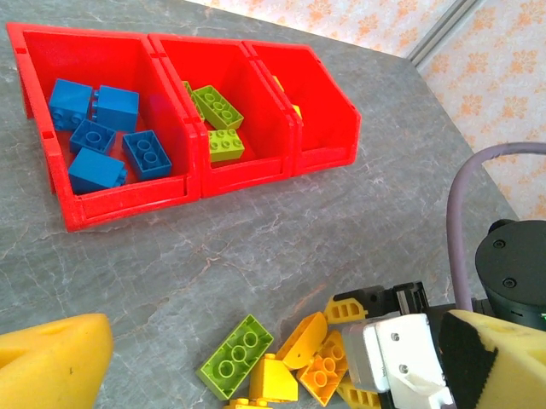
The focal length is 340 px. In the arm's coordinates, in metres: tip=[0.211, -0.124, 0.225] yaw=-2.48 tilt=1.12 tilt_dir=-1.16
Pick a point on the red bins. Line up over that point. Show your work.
Red bins: pixel (128, 199)
Where the gripper would land: (146, 395)
Offset right in the image ≈ -0.050 m
Offset up in the image ≈ 0.142 m
Image right, in the arm's axes = (cos(yaw), sin(yaw)) = (cos(-2.48), sin(-2.48)) = (-0.789, -0.614)
Image up, in the arm's axes = (-sin(yaw), cos(yaw)) = (0.614, -0.789)
Move = offset right × image right + offset up × image up = -0.050 × (-0.789, -0.614) + 0.142 × (0.614, -0.789) = (0.127, -0.081) m
Goal = tip + move = (0.211, -0.124) + (0.127, -0.081) = (0.338, -0.205) m
Length of the move = √(0.127² + (-0.081)²) = 0.151 m
Lined up already (within 0.02 m)? 0.151 ≥ 0.02, so no
